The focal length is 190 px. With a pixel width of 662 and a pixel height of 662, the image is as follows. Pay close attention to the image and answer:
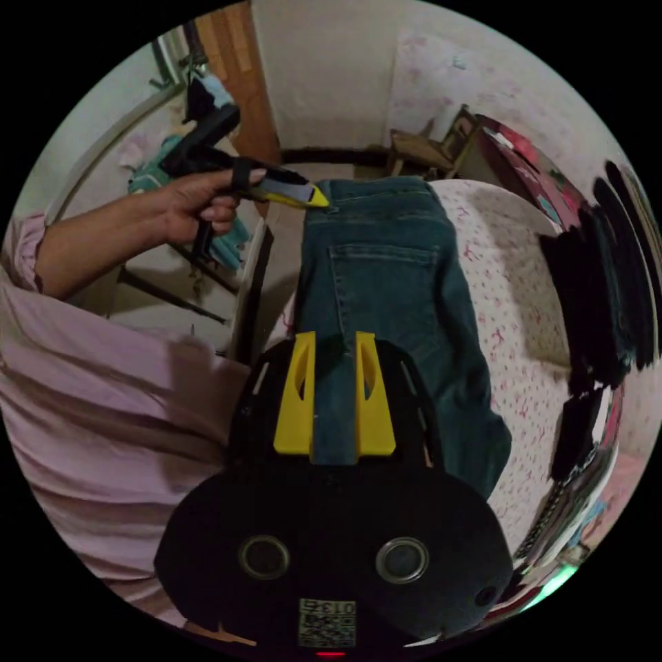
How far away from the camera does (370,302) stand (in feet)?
0.873

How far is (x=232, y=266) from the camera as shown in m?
0.849

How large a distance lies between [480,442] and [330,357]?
0.955ft

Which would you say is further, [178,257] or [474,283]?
[178,257]

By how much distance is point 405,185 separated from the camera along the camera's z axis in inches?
11.16

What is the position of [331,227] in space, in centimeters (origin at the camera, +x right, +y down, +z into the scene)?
(-0.1, -17.2, 27.8)

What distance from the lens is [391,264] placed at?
266 mm

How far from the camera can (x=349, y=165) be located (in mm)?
1368

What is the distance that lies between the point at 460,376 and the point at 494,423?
11.2 centimetres

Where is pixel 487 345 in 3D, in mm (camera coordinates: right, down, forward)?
(292, 19, 292)

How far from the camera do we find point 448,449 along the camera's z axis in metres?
0.245

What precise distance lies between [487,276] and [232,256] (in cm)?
98.2

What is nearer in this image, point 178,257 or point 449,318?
point 449,318

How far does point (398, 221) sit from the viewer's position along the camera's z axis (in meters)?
0.269

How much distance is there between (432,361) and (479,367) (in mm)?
89

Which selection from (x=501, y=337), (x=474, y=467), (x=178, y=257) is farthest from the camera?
(x=178, y=257)

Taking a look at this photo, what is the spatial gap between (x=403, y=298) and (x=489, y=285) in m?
0.230

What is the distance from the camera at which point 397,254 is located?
26.6 cm

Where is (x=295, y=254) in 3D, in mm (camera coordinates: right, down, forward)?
(-246, -543, 1218)

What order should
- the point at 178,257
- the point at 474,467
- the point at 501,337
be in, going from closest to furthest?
the point at 474,467 → the point at 501,337 → the point at 178,257

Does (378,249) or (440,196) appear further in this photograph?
(440,196)

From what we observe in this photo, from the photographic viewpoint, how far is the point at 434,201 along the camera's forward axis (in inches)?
11.06

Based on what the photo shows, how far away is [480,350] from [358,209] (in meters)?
0.313
